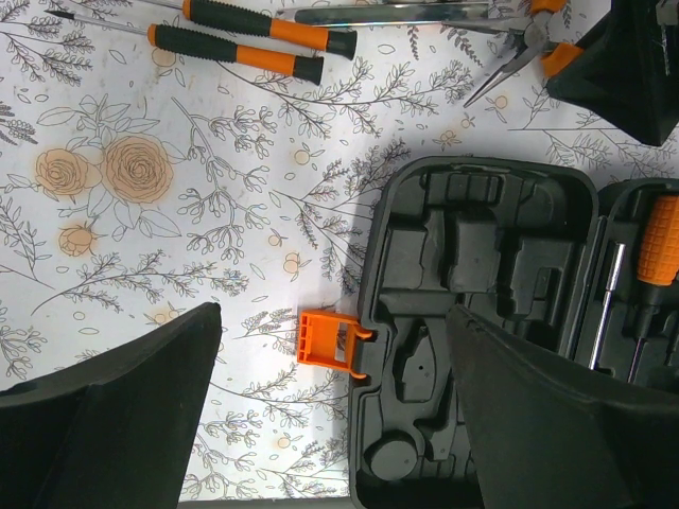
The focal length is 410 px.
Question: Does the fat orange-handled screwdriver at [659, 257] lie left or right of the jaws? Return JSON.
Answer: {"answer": "right"}

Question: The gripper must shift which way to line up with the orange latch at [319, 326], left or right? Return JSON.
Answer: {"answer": "left"}

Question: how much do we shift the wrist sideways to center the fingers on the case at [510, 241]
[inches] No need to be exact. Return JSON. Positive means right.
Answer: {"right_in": 5}

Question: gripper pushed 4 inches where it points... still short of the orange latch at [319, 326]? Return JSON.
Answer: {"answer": false}

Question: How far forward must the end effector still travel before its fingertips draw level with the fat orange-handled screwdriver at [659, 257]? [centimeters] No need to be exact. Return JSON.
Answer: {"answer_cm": 10}

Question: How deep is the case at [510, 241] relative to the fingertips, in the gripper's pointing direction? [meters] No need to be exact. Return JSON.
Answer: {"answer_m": 0.10}

